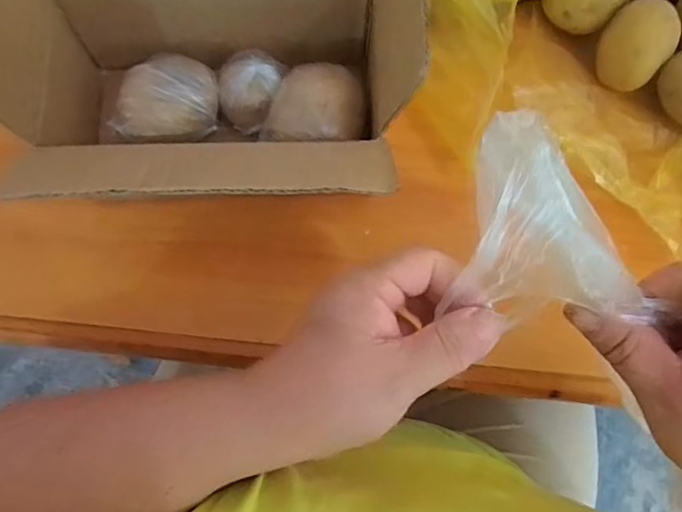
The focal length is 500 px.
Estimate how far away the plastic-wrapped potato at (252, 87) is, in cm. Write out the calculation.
Edge pixels: (264, 52), (232, 127)
True span ≈ 5.7 cm
Span in pixels = √((264 − 232)² + (127 − 52)²) = 82 px
Depth = focal length × true span ÷ span in pixels = 500 × 5.7 ÷ 82 = 34.8 cm
